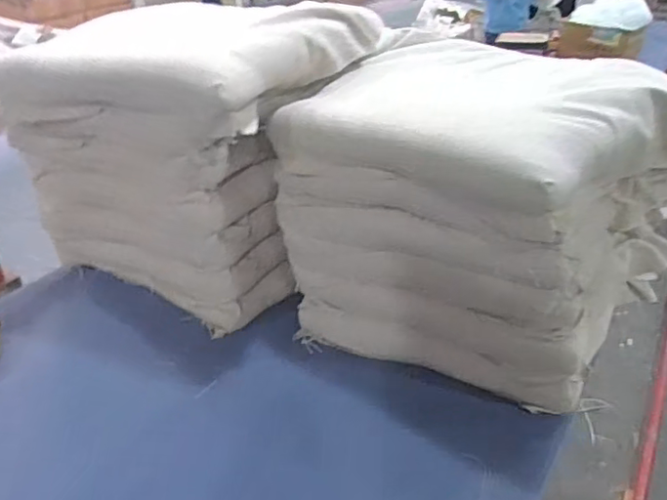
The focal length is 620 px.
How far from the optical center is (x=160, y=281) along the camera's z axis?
108.1 cm

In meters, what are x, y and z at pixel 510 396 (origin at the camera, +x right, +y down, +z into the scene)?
(0.249, 0.207, 0.866)

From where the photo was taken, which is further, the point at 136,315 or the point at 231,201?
the point at 136,315

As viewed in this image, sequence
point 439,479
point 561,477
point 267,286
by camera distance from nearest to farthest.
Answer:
point 439,479
point 267,286
point 561,477

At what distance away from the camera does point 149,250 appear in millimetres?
1053

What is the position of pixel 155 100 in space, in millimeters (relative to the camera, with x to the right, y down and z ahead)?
(-246, -208, 870)

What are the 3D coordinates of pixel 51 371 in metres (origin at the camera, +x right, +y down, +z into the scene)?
(-0.451, 0.194, 1.008)

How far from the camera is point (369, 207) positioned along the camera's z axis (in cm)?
88.5

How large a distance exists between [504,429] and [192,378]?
47.2cm

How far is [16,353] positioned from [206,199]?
16.75 inches

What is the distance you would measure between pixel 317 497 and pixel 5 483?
0.42 m

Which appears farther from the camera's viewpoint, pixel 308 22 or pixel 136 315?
pixel 136 315

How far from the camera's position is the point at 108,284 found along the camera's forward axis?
1.22 m

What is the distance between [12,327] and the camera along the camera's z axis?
1.10m

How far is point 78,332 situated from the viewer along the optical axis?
1091 millimetres

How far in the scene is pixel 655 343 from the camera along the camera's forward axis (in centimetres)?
216.5

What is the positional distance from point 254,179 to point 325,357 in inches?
12.19

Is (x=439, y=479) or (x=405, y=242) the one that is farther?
(x=405, y=242)

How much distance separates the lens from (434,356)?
912 millimetres

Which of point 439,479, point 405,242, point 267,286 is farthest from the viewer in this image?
point 267,286

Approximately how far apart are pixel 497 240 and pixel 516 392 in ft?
0.74

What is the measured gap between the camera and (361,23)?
1073 millimetres

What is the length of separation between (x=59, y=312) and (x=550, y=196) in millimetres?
889
